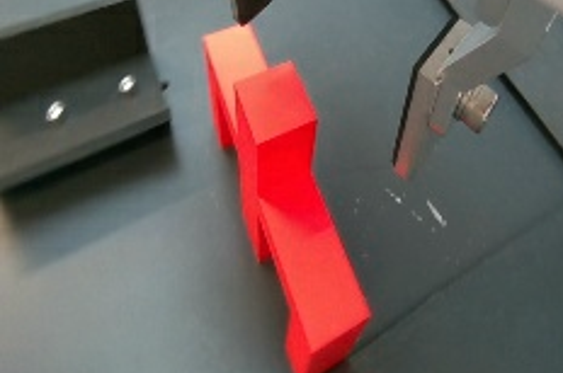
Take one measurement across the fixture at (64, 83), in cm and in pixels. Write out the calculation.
Real size ≈ 8.8 cm
Edge pixels: (42, 17), (88, 155)
Apparent size = √((88 − 42)² + (155 − 17)²) = 145 px
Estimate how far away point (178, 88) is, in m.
0.302
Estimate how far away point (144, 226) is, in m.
0.249
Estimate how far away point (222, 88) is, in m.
0.219
